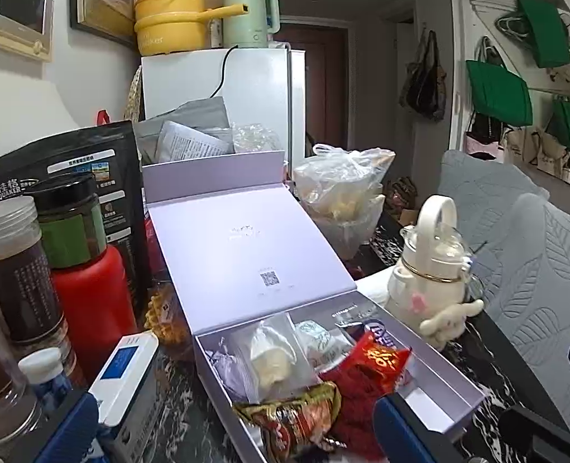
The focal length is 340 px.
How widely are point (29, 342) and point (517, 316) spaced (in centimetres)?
69.9

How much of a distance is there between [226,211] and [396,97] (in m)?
2.835

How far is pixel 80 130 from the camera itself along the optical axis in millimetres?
346

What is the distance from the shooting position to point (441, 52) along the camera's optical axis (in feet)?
6.147

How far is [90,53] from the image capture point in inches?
27.75

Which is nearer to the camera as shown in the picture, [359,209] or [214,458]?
[214,458]

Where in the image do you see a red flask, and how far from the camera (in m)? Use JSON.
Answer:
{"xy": [95, 297], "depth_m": 0.274}

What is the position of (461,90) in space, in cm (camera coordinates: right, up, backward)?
(105.3, 86.8, -171.7)

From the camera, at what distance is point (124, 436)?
21.8cm

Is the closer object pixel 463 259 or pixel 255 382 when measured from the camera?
pixel 255 382

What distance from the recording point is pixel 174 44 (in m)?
0.899

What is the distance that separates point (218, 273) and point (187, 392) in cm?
14.4

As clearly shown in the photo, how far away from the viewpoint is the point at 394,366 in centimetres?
29.5

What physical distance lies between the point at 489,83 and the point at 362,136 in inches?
83.46

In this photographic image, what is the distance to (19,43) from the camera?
37.4cm

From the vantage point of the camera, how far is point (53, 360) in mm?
175

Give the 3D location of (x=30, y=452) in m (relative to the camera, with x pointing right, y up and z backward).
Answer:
(-0.062, -0.053, -0.053)

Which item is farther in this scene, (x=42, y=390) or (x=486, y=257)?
(x=486, y=257)
